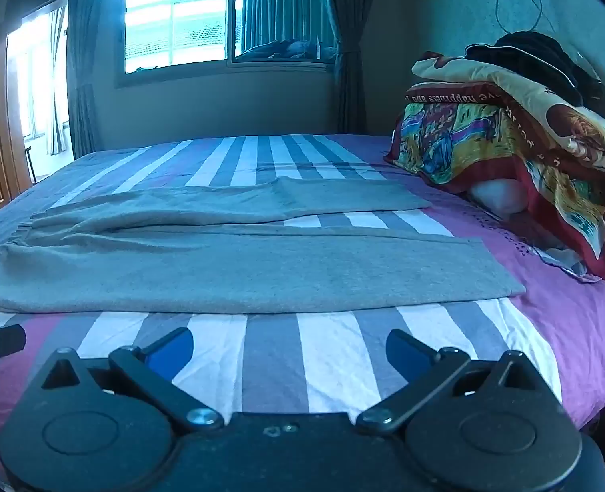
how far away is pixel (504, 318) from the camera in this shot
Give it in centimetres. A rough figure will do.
about 28cm
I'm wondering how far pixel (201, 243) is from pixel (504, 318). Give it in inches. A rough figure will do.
about 16in
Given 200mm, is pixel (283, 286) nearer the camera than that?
no
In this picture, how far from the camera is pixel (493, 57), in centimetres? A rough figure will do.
about 55cm
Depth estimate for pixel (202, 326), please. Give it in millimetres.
about 261mm
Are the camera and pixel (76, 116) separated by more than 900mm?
yes
